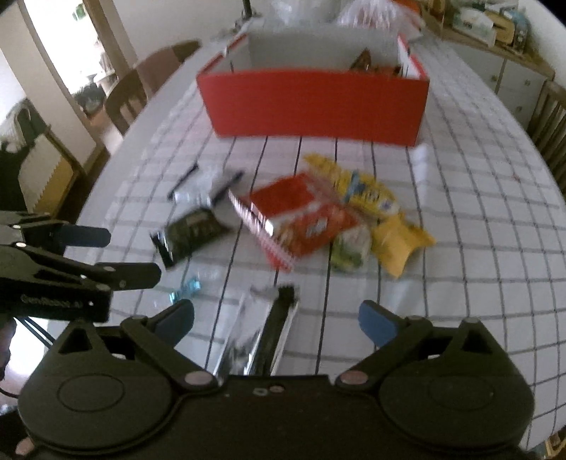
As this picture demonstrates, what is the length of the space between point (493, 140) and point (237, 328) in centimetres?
45.2

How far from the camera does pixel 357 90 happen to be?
0.24 metres

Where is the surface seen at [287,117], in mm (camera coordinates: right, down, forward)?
(11, -155, 306)

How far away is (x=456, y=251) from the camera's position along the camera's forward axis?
0.22 metres

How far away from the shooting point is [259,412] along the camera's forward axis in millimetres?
46

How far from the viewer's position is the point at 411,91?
225 millimetres

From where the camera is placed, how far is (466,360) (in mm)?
54

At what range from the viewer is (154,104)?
0.48 meters

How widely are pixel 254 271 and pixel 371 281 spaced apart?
0.360 ft

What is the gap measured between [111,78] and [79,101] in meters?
0.56

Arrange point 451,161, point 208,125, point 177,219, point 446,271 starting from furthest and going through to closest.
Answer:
point 208,125 → point 451,161 → point 177,219 → point 446,271

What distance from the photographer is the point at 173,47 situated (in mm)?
680

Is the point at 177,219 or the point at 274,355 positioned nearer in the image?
the point at 274,355

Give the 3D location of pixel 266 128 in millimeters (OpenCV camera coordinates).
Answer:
(-16, -150, 331)

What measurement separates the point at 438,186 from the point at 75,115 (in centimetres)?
241.4

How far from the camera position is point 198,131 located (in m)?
0.38

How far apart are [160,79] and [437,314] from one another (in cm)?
96.8

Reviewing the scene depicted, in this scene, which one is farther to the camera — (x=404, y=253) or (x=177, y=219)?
(x=177, y=219)

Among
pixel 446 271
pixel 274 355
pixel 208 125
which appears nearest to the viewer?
pixel 274 355

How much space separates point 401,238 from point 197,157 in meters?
0.28

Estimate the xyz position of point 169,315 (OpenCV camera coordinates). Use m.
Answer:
(-0.046, 0.031, 0.100)

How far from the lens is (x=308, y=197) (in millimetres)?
250

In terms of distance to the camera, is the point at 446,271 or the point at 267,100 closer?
the point at 446,271
